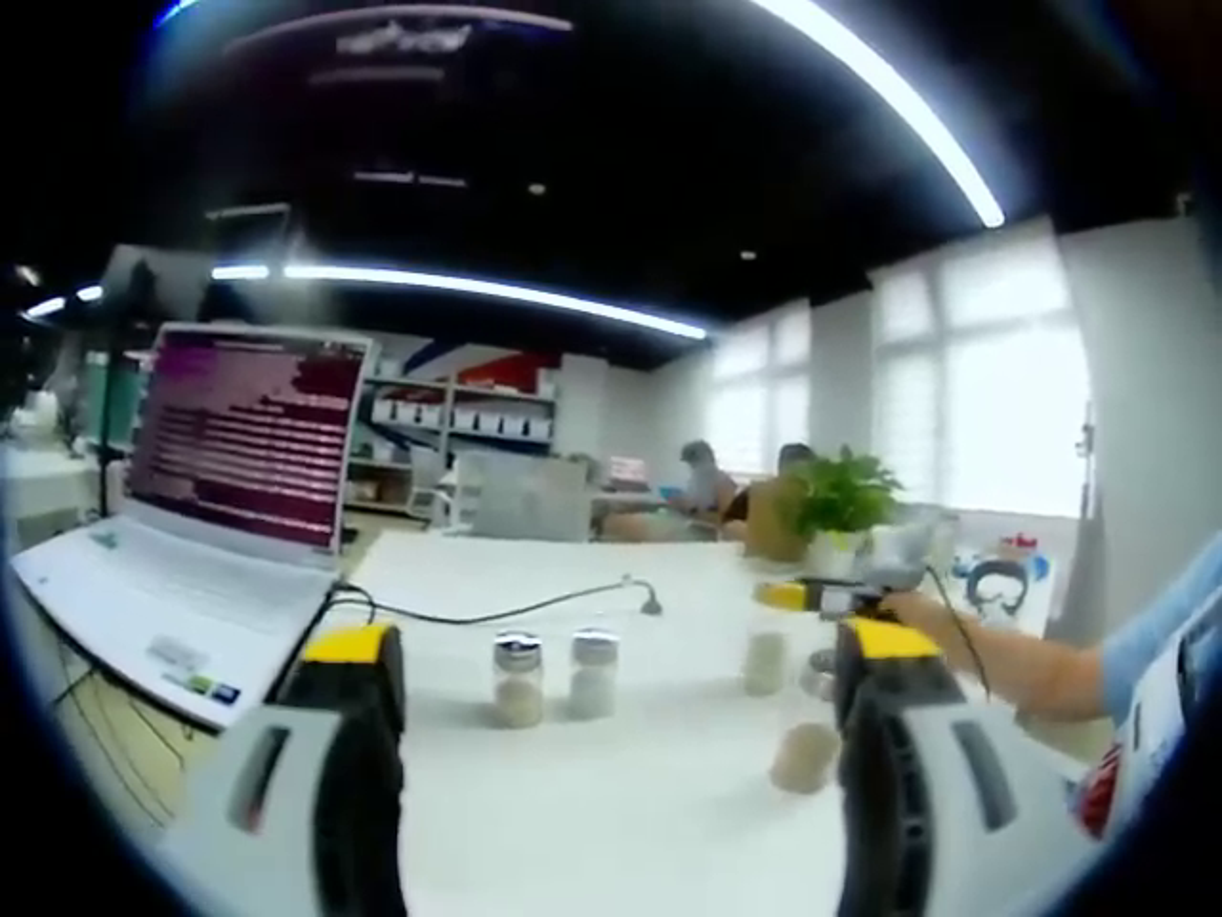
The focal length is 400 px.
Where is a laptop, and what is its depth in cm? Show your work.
Pixel: (531, 497)
Endpoints: (480, 494), (591, 503)
Size in pixels = sqrt((591 - 480)^2 + (503 - 494)^2) = 111 px
Physical size ≈ 48.7 cm
Distance from the camera = focal length * physical size / size in pixels = 400 * 48.7 / 111 = 175.5 cm
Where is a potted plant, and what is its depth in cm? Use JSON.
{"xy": [850, 488], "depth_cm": 96.3}
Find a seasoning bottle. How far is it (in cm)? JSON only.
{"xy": [516, 650], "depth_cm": 31.0}
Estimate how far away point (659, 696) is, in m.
0.39
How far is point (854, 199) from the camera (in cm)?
187.8
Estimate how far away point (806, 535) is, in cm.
110.5
